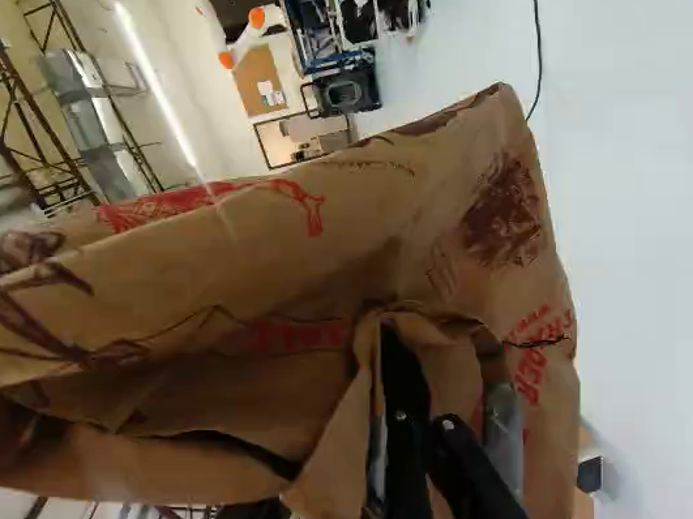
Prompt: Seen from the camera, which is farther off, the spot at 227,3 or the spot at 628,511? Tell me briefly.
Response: The spot at 227,3, I'd say.

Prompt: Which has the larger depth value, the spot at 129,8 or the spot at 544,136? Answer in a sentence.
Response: The spot at 129,8 is more distant.

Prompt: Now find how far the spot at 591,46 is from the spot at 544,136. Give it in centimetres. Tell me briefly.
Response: Roughly 34.4 cm.

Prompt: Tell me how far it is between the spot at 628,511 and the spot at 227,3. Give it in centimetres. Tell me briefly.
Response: Around 806.9 cm.

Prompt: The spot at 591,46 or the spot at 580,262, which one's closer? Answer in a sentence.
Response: I'd say the spot at 591,46.

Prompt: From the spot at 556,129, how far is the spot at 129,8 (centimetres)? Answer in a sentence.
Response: I'd say 746.0 cm.

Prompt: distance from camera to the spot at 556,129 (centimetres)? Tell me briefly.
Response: 112.4 cm from the camera.

